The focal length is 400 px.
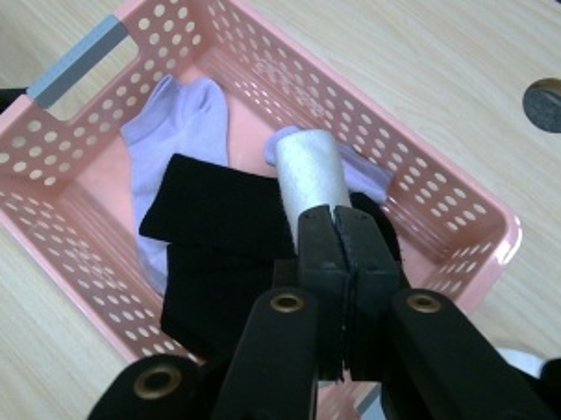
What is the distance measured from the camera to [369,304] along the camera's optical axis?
0.077 metres

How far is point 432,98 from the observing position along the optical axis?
1.087 feet

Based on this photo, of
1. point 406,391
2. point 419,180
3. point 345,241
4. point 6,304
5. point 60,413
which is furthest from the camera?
point 6,304

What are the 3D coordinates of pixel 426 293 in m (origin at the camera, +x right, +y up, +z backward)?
(0.027, -0.015, -0.073)

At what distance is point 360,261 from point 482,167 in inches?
11.02

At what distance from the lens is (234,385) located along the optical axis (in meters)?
0.053

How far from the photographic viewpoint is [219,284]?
280 millimetres

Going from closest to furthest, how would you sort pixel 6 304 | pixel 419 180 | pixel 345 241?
pixel 345 241, pixel 419 180, pixel 6 304

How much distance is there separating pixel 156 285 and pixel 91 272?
0.050 meters

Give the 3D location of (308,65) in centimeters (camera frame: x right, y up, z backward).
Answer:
(1.8, 9.4, -26.3)

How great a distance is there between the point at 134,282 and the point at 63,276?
7.5 cm

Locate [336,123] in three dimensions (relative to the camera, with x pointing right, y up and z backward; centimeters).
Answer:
(4.1, 6.4, -29.7)

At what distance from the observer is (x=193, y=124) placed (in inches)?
13.27

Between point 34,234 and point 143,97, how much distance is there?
14.0 cm

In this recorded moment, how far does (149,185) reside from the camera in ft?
1.052

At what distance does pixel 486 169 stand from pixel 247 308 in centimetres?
21.5

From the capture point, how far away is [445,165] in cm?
23.3

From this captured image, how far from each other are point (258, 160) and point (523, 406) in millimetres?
295

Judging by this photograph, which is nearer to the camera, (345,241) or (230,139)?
(345,241)

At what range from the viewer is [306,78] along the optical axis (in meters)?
0.278

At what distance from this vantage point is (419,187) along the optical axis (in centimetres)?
27.6

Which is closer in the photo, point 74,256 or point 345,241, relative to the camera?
point 345,241

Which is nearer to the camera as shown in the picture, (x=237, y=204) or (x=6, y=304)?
(x=237, y=204)
